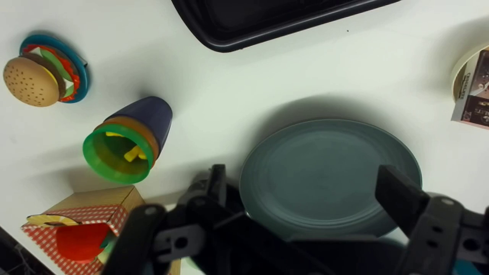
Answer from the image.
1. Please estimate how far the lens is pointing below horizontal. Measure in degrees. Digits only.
54
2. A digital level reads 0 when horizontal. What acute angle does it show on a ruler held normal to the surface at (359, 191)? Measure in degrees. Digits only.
85
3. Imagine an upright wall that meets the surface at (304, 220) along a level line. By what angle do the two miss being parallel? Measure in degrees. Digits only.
71
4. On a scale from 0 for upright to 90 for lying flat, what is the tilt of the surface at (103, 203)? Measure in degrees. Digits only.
17
